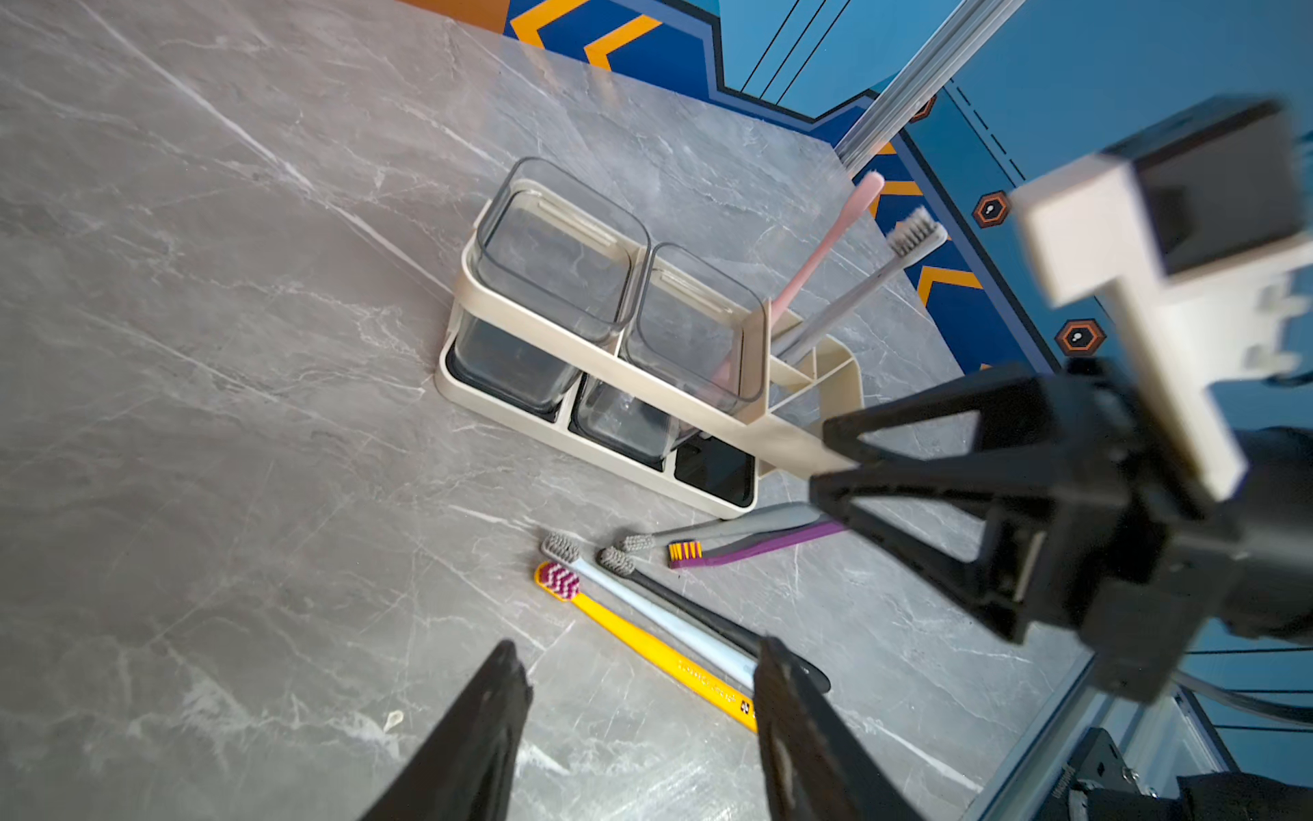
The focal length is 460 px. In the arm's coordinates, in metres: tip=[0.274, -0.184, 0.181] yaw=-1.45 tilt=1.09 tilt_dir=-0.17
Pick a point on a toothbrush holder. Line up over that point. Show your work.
Toothbrush holder: pixel (844, 378)
Where the gripper would land: (475, 685)
Error right in the image ≈ 0.168 m
Error up in the image ≈ 0.149 m
Image right, in the arm's axes = (cos(yaw), sin(yaw)) = (cos(-1.45), sin(-1.45)) = (0.121, -0.993)
Image up, in the arm's axes = (-sin(yaw), cos(yaw)) = (0.993, 0.121)
Move = error right × image right + error up × image up = 0.168 × (0.121, -0.993) + 0.149 × (0.993, 0.121) = (0.168, -0.149) m
New position = tip + move = (0.274, -0.184) + (0.168, -0.149) = (0.442, -0.333) m
Length of the move = √(0.168² + (-0.149)²) = 0.225 m
Lined up before moving (within 0.02 m)? 0.225 ≥ 0.02, so no
